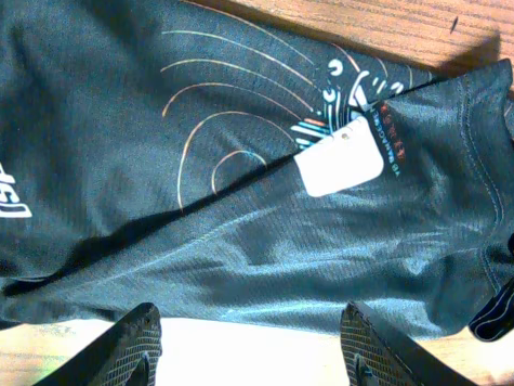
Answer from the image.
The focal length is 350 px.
Tell me where the white label is, measured from the fingertips: x, y, z in mm, camera axes x right, y down, z forward. -> (41, -48, 61)
